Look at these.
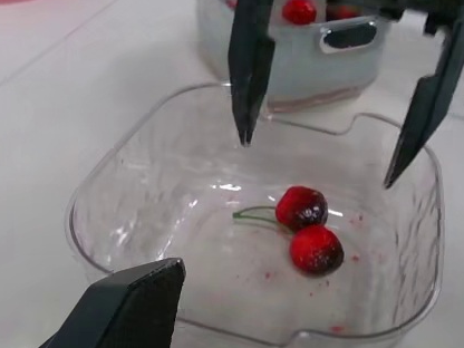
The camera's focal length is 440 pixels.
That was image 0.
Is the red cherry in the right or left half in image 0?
Right
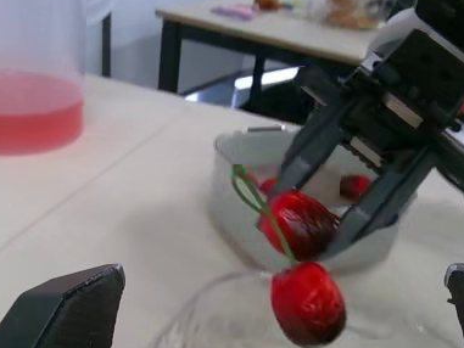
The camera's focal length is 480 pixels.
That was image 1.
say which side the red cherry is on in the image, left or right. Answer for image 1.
Right
